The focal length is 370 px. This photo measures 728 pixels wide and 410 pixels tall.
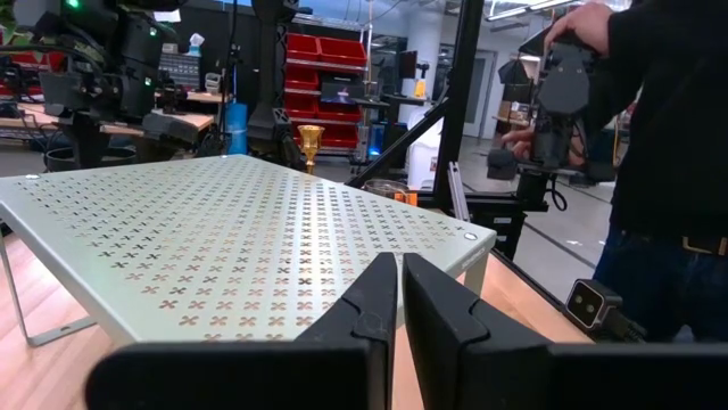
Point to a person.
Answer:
(659, 148)

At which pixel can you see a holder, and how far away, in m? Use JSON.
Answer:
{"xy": [309, 144], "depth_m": 0.686}

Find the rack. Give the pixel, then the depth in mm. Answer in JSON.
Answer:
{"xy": [216, 246], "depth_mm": 210}

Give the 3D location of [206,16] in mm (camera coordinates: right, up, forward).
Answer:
(-2000, 2385, 4540)

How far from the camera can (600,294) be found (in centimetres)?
42.0

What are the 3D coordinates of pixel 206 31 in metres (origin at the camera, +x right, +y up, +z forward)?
(-2.011, 2.214, 4.570)

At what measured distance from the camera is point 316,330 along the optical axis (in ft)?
0.207

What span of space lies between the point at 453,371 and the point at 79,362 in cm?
36.5

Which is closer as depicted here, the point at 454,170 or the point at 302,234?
the point at 302,234

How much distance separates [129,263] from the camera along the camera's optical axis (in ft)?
0.584

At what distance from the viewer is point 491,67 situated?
15.491 ft

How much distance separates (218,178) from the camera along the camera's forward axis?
335mm

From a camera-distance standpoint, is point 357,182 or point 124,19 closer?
point 124,19

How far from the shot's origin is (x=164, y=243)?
0.667 feet

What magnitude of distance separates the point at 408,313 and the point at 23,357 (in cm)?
37.7

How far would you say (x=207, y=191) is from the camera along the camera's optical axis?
11.68 inches

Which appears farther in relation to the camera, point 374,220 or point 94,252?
point 374,220

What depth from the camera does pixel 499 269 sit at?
0.571 meters

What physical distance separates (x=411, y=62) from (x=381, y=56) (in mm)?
1202

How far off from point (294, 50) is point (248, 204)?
4.592 meters
